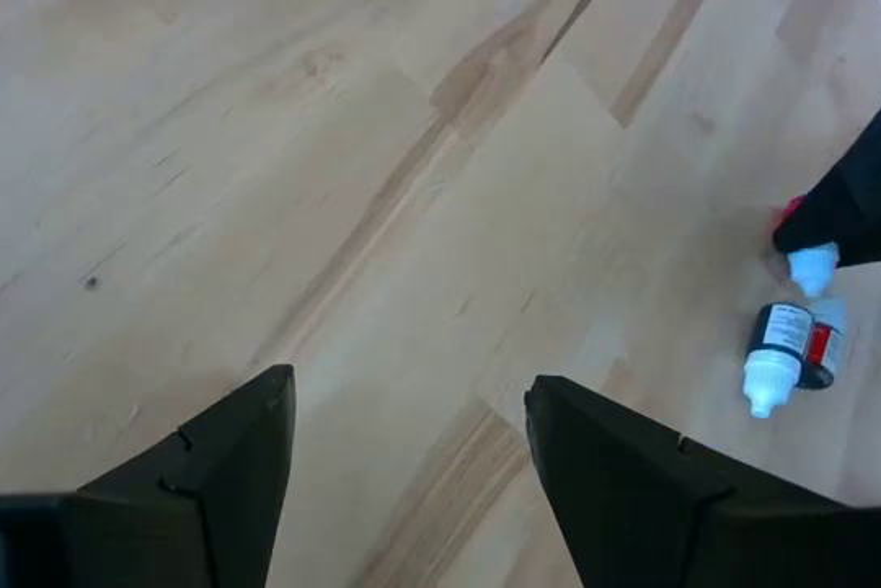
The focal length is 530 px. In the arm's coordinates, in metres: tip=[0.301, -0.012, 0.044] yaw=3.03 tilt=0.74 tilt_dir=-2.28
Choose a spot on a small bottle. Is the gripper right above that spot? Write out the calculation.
Small bottle: at (779, 342)
Where the gripper would land: (340, 400)
Offset right in the picture ≈ 0.179 m
Offset up in the picture ≈ 0.025 m
Picture right, in the arm's axes = (cos(yaw), sin(yaw)) = (cos(3.03), sin(3.03)) = (-0.994, 0.111)
Picture up, in the arm's axes = (-sin(yaw), cos(yaw)) = (-0.111, -0.994)
Move = offset right × picture right + offset up × picture up = 0.179 × (-0.994, 0.111) + 0.025 × (-0.111, -0.994) = (-0.181, -0.005) m
Target = tip + move = (0.301, -0.012) + (-0.181, -0.005) = (0.120, -0.017) m
Length of the move = √((-0.181)² + (-0.005)²) = 0.181 m
Lined up (within 0.02 m)? 0.181 ≥ 0.02, so no
